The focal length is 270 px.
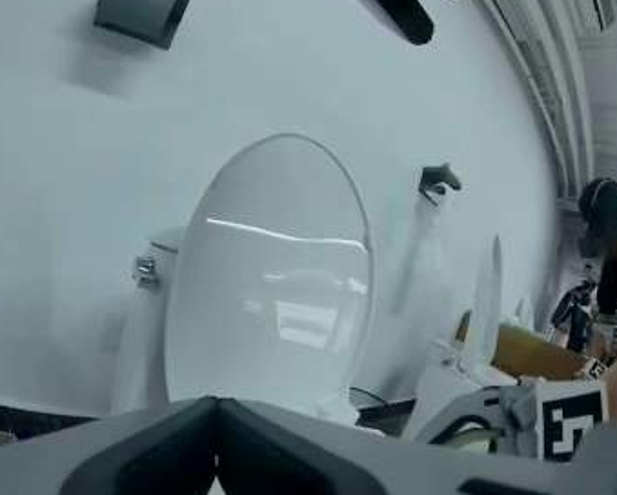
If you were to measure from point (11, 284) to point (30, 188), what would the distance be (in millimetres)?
209

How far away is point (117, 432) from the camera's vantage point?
0.178ft

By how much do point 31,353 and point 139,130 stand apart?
559 mm

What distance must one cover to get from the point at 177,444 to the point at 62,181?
22.39 inches

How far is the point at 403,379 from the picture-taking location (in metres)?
1.34

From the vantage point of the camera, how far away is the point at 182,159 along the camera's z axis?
1.745 feet

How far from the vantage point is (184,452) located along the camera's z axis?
6.5 cm

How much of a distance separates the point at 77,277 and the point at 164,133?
36.1 centimetres

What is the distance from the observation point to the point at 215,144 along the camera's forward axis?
57.3 cm

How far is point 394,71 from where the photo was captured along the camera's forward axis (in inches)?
36.13

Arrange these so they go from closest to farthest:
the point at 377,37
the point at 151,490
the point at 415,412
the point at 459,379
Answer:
the point at 151,490, the point at 377,37, the point at 459,379, the point at 415,412

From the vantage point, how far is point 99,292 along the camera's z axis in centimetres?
45.6

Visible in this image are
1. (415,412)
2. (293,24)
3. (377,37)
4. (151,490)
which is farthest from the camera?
(415,412)

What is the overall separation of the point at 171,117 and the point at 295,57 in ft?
1.24

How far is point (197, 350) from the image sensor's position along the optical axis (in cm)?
30.0

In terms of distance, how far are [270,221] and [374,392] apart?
44.00 inches

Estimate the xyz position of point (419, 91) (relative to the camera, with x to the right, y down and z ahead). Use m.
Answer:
(0.449, -0.582, 1.022)

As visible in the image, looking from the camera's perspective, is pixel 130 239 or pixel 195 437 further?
pixel 130 239

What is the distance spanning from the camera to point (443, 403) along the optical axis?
0.97m

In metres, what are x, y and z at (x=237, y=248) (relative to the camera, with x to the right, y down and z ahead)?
(-0.088, 0.001, 0.339)

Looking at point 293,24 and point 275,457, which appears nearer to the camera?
point 275,457

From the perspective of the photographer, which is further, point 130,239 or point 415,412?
point 415,412

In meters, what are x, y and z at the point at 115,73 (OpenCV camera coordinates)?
(-0.357, -0.371, 0.414)
